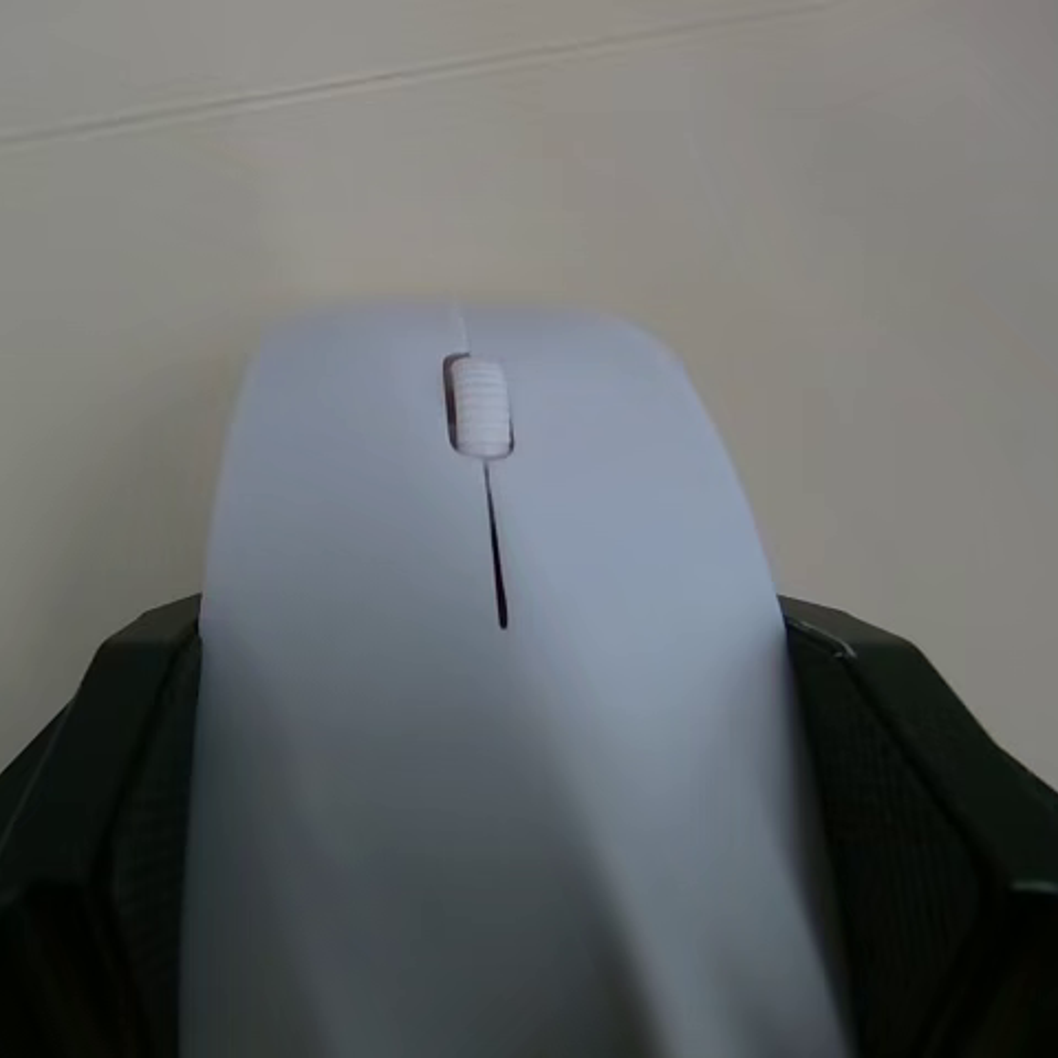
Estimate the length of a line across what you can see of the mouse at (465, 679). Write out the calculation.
Actual size ≈ 5.6 cm
Opposite edges: (201, 679), (790, 679)
Size in the image = 790 - 201 = 589 px
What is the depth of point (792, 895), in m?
0.074
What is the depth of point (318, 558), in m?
0.085
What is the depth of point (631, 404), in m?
0.099
